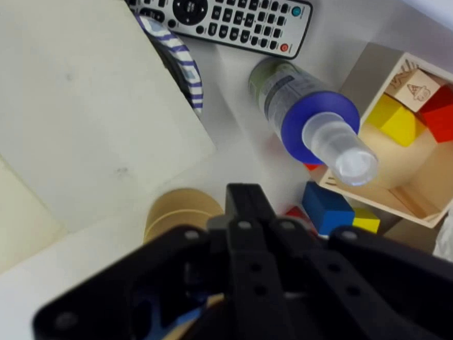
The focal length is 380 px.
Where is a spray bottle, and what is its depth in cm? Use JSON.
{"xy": [295, 104], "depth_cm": 26.8}
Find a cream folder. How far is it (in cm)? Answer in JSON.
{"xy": [63, 94], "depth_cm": 33.0}
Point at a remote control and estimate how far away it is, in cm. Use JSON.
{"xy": [232, 16], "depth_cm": 33.0}
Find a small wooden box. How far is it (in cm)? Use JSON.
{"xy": [386, 201], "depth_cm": 39.7}
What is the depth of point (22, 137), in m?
0.342
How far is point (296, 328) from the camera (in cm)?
8.5
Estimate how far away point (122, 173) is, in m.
0.359
